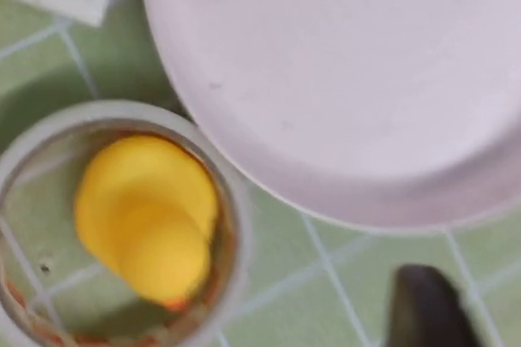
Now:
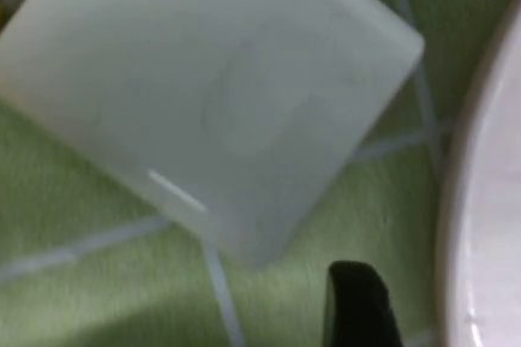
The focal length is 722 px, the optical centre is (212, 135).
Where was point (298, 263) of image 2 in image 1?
[122, 48]
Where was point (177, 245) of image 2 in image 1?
[52, 47]
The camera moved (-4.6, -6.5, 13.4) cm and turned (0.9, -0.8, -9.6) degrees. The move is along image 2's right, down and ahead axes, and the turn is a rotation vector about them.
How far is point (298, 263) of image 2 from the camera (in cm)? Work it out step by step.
Match in image 1: (122, 48)
Lens distortion: small
With the camera's turn undone = (122, 48) rotated by (-0.9, 0.8, 9.6) degrees = (147, 47)
Parallax in y = 47 − 263 = -216 px
Pixels from centre = 47 − 135 = -88 px
Depth = (focal length × move down − pixels from centre × move ahead) ÷ parallax = (722 × (-6.5) − (-88) × 13.4) ÷ (-216) = (-4693 − (-1179.2)) ÷ (-216) = -3513.8 ÷ (-216) = 16.3 cm
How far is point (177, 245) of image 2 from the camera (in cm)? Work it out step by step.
Match in image 1: (52, 47)
Lens distortion: small
With the camera's turn undone = (52, 47) rotated by (-0.9, 0.8, 9.6) degrees = (79, 34)
Parallax in y = 34 − 245 = -211 px
Pixels from centre = 34 − 135 = -101 px
Depth = (focal length × move down − pixels from centre × move ahead) ÷ parallax = (722 × (-6.5) − (-101) × 13.4) ÷ (-211) = (-4693 − (-1353.4)) ÷ (-211) = -3339.6 ÷ (-211) = 15.8 cm
